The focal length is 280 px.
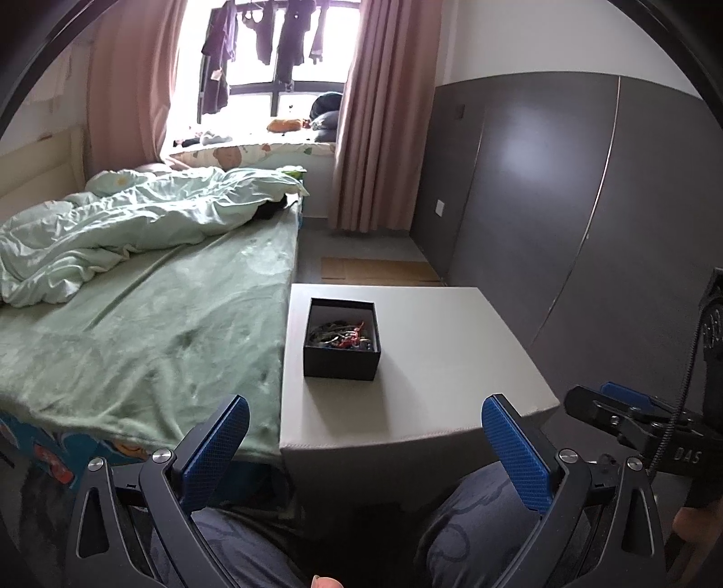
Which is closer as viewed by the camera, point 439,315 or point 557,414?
point 439,315

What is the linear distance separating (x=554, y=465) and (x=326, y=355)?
1.008ft

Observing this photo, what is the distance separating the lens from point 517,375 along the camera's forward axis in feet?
1.33

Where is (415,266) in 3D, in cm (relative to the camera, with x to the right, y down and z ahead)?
(31.1, -28.3, 160.5)

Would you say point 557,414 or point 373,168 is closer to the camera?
point 557,414

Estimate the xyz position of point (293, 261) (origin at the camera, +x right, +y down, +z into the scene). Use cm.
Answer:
(-17.6, -13.7, 69.0)

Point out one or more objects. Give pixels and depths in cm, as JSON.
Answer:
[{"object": "dark grey wardrobe wall", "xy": [565, 204], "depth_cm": 63.2}, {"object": "black open box", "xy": [342, 358], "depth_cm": 35.1}, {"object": "white table", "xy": [434, 362], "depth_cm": 42.2}, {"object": "rumpled quilt", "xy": [136, 226], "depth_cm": 57.0}, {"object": "green sheet", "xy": [149, 326], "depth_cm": 38.8}]

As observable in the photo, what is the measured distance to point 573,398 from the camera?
113mm

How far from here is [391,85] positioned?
122.5 centimetres

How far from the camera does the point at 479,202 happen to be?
3.630 feet

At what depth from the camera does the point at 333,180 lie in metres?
1.61

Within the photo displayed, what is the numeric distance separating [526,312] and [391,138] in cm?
130.7

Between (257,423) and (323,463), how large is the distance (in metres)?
0.10

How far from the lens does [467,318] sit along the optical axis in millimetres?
523

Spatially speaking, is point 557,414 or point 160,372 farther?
point 557,414

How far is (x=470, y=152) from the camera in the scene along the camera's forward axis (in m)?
1.11

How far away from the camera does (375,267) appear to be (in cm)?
155.6

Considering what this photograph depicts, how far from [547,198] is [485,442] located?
78.8 cm
